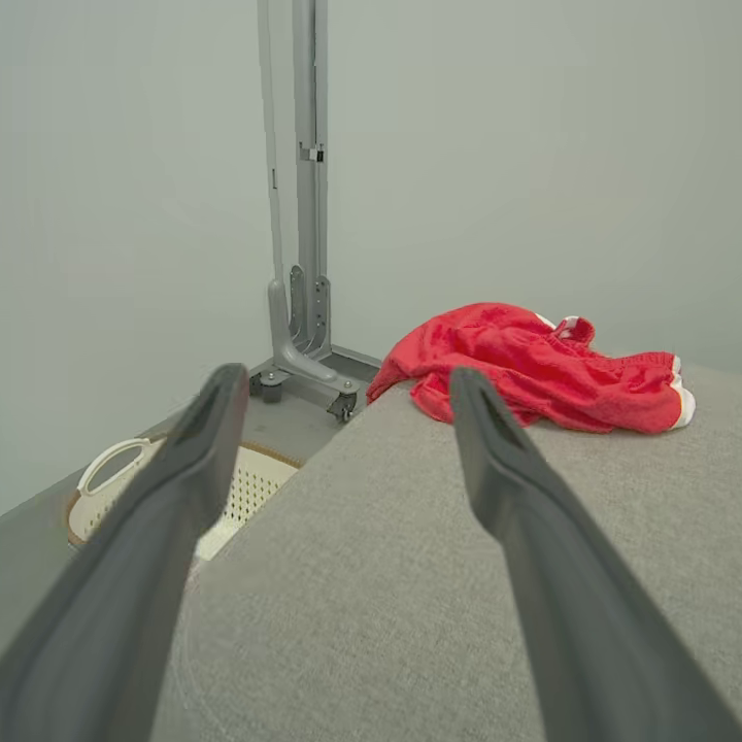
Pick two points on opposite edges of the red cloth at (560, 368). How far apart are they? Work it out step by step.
Real size ≈ 22.5 cm
Opposite edges: (388, 357), (679, 376)
Apparent size = sqrt((679 - 388)^2 + (376 - 357)^2) = 292 px
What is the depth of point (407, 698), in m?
0.22
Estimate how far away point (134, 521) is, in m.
0.07
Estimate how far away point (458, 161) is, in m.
0.83
